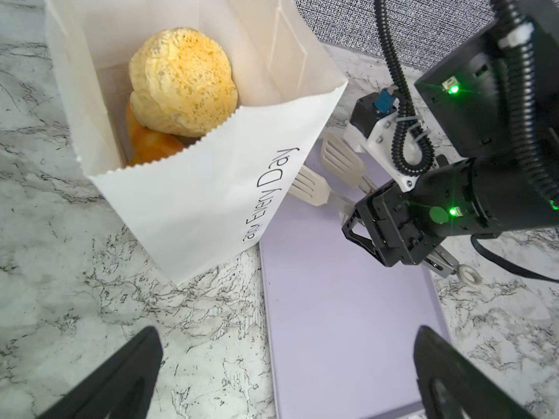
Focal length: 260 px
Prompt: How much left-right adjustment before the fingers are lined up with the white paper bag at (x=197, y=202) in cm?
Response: With respect to the gripper tips, the lateral displacement of the white paper bag is 4.4 centimetres left.

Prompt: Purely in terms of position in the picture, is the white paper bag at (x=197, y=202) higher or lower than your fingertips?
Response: The white paper bag at (x=197, y=202) is higher in the picture.

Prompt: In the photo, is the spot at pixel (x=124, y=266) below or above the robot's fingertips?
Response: The spot at pixel (x=124, y=266) appears above the robot's fingertips in the photo.

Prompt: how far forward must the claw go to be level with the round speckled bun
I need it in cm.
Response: Counting only the direction the gripper points, the round speckled bun is ahead of the jaw tips by 15.8 centimetres.

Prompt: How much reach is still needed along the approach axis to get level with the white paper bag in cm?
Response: Looking down the gripper's axis, the fingertips are behind the white paper bag by 5.7 centimetres.

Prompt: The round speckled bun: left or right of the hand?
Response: To line up with the round speckled bun, the gripper must shift left.

